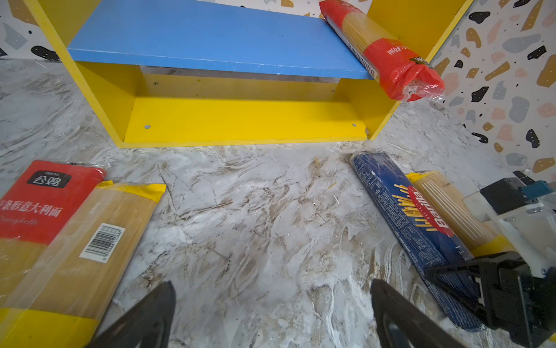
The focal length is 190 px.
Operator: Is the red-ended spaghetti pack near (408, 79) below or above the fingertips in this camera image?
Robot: Above
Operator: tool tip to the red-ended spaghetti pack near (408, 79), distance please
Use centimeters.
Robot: About 30.2 cm
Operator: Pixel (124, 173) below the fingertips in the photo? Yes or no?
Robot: No
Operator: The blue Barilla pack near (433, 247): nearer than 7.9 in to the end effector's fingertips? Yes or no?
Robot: No
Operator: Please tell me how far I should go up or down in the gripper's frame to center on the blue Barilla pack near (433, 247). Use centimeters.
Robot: 11.1 cm down
